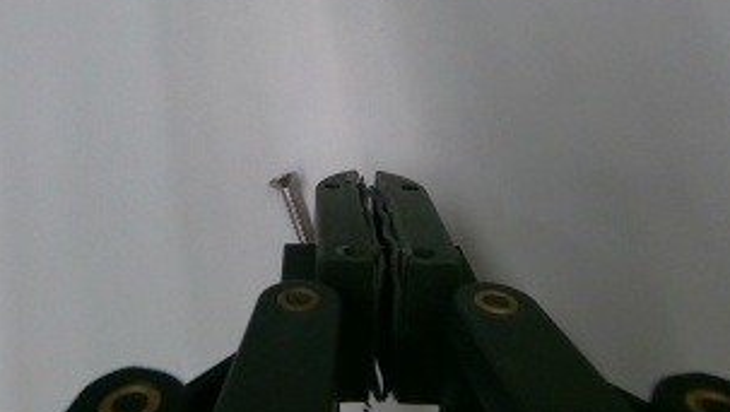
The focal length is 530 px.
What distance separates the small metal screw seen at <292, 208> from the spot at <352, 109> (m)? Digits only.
0.029
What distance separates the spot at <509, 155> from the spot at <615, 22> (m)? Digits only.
0.044
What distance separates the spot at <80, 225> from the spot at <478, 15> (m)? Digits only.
0.113
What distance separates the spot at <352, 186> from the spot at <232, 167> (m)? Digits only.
0.033
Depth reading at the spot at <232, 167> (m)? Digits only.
0.127
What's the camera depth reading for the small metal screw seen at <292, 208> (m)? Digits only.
0.124
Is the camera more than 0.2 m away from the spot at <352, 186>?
no
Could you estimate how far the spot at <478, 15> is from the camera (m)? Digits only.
0.135
